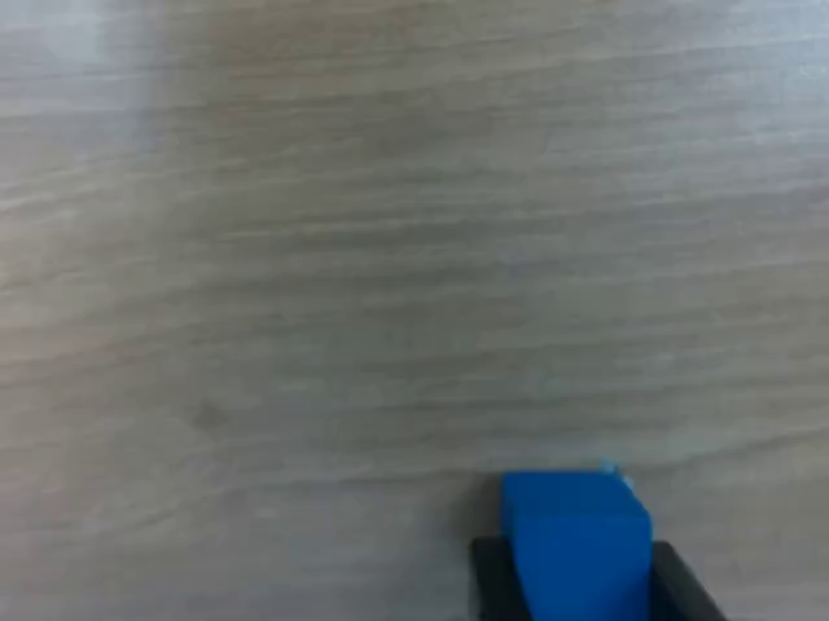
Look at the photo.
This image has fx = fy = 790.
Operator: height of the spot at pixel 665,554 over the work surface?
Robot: 1.0 in
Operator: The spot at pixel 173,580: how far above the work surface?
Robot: 0.0 in
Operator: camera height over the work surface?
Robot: 6.5 in
